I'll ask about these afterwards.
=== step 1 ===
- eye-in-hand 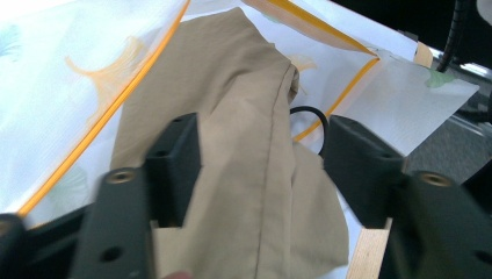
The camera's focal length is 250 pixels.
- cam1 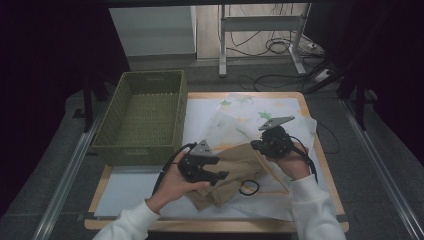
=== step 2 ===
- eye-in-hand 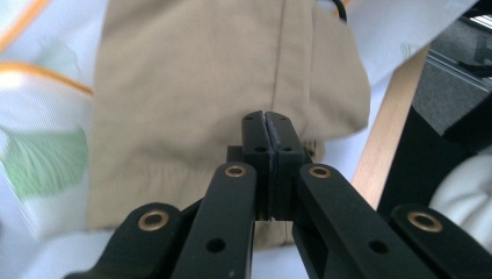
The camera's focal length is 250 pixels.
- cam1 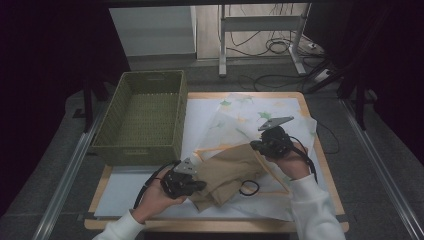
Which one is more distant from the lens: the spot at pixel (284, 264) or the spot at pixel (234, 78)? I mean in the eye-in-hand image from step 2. spot at pixel (284, 264)
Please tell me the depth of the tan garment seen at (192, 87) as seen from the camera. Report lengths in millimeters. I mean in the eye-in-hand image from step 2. 106
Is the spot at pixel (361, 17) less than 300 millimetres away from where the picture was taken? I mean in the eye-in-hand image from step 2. yes
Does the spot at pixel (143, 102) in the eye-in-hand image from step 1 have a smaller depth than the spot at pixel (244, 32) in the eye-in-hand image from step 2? no
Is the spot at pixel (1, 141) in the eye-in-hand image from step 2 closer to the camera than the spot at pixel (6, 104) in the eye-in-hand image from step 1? yes
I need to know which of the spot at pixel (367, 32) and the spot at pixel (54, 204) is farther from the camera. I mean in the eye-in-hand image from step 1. spot at pixel (367, 32)
